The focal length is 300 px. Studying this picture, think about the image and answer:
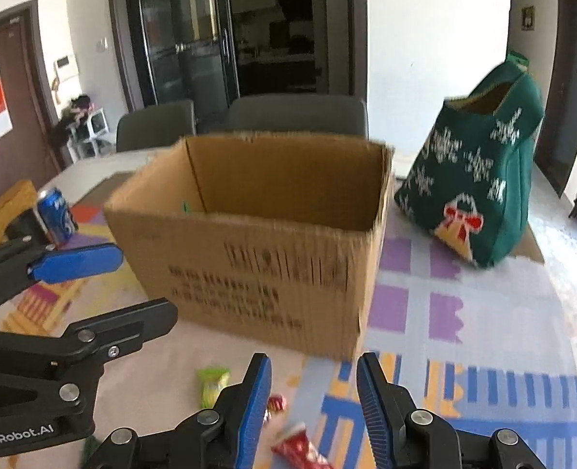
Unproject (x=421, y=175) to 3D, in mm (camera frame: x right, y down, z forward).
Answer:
(153, -73, 320)

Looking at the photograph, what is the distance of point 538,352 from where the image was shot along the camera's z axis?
20.6 cm

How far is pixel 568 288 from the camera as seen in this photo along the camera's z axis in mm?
1038

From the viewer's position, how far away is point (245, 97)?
69.9cm

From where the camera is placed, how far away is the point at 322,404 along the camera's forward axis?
0.21 meters

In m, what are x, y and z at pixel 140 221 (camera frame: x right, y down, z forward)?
(-0.111, -0.013, 0.204)

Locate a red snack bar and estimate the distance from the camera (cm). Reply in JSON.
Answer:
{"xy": [309, 460], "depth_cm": 16.1}

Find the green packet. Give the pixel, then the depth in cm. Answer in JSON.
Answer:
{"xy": [212, 383], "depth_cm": 22.3}

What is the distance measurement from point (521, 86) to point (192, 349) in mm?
449

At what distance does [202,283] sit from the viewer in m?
0.23

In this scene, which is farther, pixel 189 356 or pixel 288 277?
pixel 189 356

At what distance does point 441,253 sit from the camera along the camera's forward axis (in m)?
0.33

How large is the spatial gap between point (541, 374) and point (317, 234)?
26.6cm

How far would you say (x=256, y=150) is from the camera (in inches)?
11.67

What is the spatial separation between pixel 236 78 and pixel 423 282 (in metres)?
1.51

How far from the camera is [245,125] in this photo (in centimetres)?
71.2

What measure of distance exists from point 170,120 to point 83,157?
1514 millimetres

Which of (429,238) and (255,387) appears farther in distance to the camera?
(429,238)

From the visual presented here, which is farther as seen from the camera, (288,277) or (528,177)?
(528,177)
